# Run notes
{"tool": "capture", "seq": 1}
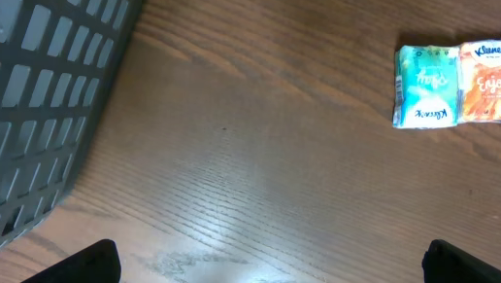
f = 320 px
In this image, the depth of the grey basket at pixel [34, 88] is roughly 20.6 cm.
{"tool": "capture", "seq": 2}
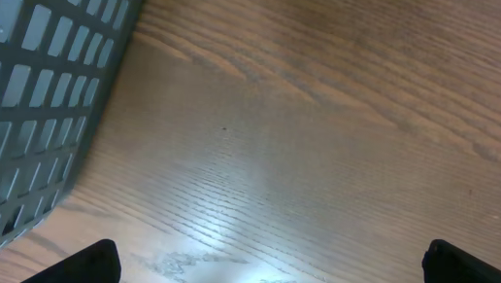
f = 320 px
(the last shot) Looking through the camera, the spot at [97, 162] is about 34.5 cm away.
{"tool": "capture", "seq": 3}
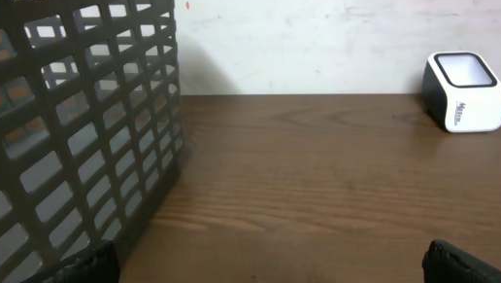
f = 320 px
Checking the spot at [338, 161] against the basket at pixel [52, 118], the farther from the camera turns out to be the spot at [338, 161].
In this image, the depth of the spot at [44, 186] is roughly 18.8 cm.
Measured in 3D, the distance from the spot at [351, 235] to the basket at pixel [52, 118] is 26.8 cm.
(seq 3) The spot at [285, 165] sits 41.6 cm from the camera.
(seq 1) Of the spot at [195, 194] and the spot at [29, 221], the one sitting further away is the spot at [195, 194].
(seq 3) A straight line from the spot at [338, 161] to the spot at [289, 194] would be 9.4 cm long.
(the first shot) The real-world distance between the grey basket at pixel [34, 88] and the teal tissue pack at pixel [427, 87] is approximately 30.4 cm.
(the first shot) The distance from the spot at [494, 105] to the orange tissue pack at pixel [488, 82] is 2.1 cm.
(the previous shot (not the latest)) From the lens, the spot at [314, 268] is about 33.0 cm away.
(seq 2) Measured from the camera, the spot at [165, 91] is 33.3 cm away.
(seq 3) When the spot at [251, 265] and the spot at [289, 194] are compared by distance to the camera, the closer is the spot at [251, 265].
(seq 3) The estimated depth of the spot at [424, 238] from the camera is 29.5 cm.
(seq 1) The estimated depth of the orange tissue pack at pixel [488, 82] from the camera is 26.9 cm.
